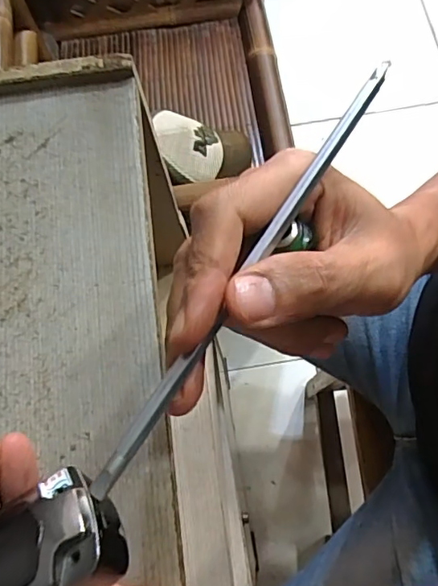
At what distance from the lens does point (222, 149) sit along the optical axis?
2.979 ft

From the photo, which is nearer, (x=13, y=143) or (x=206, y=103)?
(x=13, y=143)

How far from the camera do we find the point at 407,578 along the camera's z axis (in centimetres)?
47.9

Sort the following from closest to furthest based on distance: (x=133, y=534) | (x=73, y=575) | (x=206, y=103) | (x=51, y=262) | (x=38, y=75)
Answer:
1. (x=73, y=575)
2. (x=133, y=534)
3. (x=51, y=262)
4. (x=38, y=75)
5. (x=206, y=103)

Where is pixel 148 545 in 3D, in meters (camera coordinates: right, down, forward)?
(-0.029, 0.105, 0.224)

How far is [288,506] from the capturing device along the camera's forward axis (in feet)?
3.424

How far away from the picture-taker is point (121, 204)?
0.274 meters

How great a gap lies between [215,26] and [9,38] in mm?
421

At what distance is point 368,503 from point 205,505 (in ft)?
0.625

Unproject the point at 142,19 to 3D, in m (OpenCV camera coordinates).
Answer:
(-0.155, -0.561, 1.069)

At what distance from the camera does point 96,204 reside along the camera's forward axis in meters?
0.275

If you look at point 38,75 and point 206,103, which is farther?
point 206,103

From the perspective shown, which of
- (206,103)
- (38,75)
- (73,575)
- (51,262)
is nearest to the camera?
(73,575)

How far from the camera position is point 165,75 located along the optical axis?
3.422ft

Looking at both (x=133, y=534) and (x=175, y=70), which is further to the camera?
(x=175, y=70)

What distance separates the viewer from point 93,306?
258mm

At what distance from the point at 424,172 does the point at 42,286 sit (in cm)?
139.9

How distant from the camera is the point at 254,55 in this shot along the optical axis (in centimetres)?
100.5

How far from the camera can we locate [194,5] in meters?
1.083

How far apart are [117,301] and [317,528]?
932 millimetres

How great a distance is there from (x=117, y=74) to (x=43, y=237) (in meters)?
0.103

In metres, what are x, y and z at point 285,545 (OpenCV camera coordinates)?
(0.131, 0.488, 1.029)

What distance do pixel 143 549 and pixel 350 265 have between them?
0.145 meters
